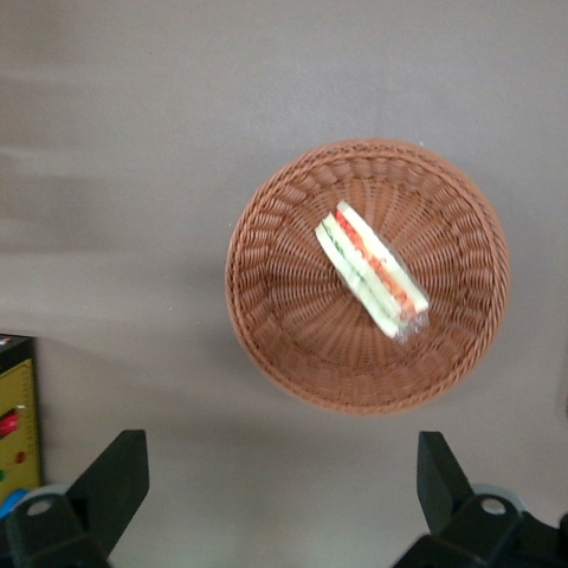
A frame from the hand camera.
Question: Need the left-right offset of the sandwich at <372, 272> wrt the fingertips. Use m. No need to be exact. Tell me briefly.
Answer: 0.06 m to the right.

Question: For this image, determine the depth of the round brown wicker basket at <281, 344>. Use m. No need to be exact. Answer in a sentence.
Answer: The camera is 0.53 m from the round brown wicker basket at <281, 344>.

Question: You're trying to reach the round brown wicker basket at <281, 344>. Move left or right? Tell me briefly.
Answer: Easy: left.

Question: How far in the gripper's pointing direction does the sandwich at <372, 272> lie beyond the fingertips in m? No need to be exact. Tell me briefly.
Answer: Roughly 0.27 m ahead of the tips.

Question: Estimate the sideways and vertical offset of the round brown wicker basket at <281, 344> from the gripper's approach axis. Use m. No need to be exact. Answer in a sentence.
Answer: To center the round brown wicker basket at <281, 344> on the tool axis, the gripper moves 0.03 m to the left and 0.07 m down.

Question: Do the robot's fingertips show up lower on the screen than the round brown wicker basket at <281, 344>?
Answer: Yes.

